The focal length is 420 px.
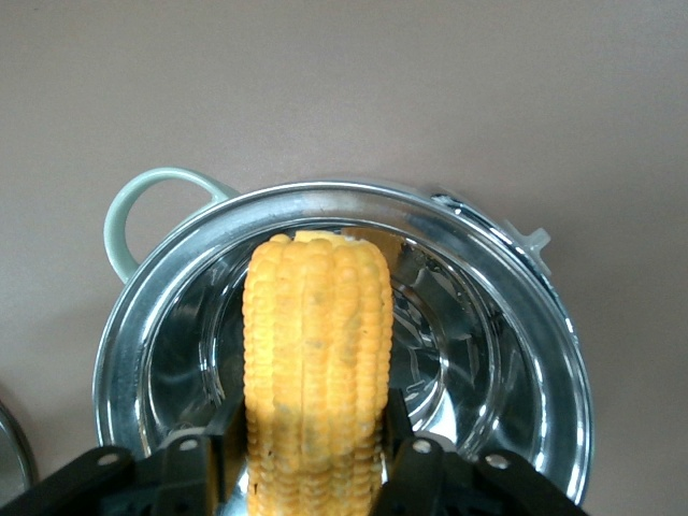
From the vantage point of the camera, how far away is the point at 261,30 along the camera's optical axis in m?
0.304

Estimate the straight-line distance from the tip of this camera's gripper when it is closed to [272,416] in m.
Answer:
0.031

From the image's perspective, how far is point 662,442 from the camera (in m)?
0.307

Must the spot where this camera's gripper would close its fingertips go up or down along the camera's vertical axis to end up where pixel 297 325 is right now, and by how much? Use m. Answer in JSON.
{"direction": "up", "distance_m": 0.039}

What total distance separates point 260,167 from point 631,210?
26.9 cm

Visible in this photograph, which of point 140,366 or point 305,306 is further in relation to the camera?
point 140,366

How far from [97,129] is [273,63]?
0.152 m

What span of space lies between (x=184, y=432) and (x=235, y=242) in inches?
3.43

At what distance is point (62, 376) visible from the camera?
0.364 meters

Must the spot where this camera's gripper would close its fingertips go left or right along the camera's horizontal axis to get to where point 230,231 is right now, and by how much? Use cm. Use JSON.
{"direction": "left", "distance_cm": 4.0}

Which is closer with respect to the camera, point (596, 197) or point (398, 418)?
point (398, 418)

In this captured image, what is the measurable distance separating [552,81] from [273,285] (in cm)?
25.8

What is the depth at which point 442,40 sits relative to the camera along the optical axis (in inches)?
11.40

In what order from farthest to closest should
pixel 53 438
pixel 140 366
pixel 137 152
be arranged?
1. pixel 53 438
2. pixel 137 152
3. pixel 140 366

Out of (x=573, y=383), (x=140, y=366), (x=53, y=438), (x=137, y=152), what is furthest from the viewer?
(x=53, y=438)

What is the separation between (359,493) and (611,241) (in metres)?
0.256

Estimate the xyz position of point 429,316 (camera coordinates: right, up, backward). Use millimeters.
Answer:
(51, -35, -255)

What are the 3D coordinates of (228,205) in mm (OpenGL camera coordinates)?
(-50, 23, -175)

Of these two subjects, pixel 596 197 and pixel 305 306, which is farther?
pixel 596 197

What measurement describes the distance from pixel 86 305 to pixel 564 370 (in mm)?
360

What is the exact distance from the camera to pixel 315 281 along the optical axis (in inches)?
5.23

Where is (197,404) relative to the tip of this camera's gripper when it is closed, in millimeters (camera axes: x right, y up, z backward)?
(-76, -25, -77)

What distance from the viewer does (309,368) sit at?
0.134m

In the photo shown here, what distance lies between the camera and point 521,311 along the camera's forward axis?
180mm

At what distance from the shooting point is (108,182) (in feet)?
1.095

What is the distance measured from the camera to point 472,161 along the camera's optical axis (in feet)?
0.978

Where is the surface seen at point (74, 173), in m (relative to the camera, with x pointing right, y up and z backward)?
(-0.222, 0.070, -0.336)
